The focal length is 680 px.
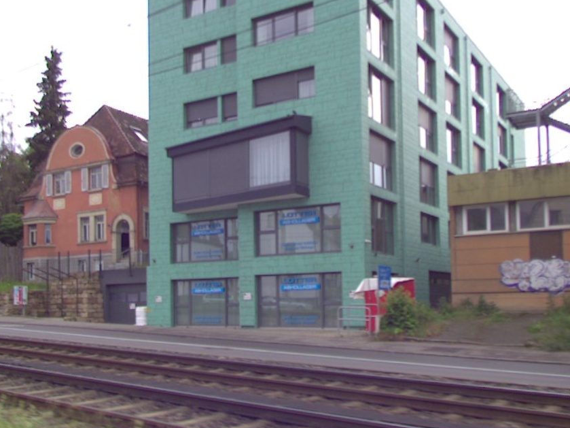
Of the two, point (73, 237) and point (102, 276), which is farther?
point (73, 237)

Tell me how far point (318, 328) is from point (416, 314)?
839cm

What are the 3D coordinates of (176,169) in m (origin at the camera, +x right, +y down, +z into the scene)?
(-5.52, -2.21, 34.27)

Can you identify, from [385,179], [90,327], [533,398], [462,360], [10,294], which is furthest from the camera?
[10,294]

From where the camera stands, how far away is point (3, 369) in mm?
12496

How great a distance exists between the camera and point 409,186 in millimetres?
34588

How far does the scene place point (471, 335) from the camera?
2177 centimetres

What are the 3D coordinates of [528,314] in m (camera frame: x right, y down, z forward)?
(9.77, 3.94, 27.92)

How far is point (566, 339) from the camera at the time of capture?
18.8m

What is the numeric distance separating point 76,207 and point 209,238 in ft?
48.2

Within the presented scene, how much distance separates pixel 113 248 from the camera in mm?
43117

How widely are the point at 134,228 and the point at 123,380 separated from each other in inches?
1273

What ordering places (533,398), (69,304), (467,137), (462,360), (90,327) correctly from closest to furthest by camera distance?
(533,398), (462,360), (90,327), (69,304), (467,137)

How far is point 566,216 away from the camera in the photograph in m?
34.1

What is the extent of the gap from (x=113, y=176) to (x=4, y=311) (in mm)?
11406

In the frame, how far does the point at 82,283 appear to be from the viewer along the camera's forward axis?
129 feet

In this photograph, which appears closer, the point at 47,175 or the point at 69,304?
the point at 69,304

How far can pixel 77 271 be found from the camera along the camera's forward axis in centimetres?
4453

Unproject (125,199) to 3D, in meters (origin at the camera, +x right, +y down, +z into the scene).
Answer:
(-10.27, -0.89, 43.08)

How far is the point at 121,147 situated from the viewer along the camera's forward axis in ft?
148

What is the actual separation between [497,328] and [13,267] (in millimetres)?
36296

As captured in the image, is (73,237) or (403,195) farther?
(73,237)

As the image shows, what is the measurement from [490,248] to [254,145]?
36.6 ft
